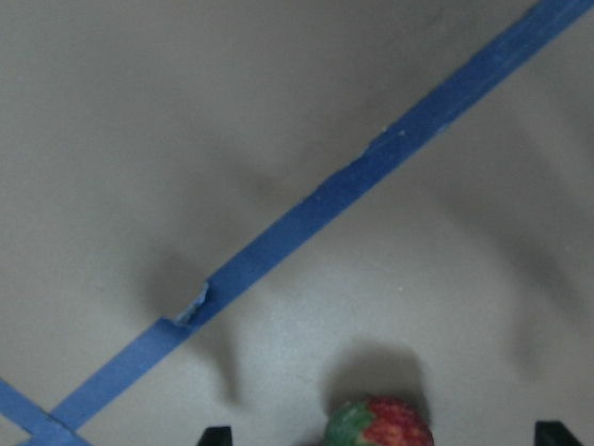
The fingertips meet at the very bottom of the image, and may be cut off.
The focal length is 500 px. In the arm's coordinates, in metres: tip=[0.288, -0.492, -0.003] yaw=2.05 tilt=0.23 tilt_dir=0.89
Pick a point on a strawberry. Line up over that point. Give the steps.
Strawberry: pixel (378, 444)
Spot straight below the gripper: (380, 435)
Error right in the image ≈ -0.004 m
Error up in the image ≈ 0.013 m
Image right, in the arm's axes = (cos(yaw), sin(yaw)) = (cos(2.05), sin(2.05)) = (-0.461, 0.887)
Image up, in the arm's axes = (-sin(yaw), cos(yaw)) = (-0.887, -0.461)
Move = error right × image right + error up × image up = -0.004 × (-0.461, 0.887) + 0.013 × (-0.887, -0.461) = (-0.010, -0.010) m
Target = tip + move = (0.288, -0.492) + (-0.010, -0.010) = (0.278, -0.502) m
Distance to move = √((-0.010)² + (-0.010)²) = 0.014 m
Lined up already (within 0.02 m)? 0.014 < 0.02, so yes
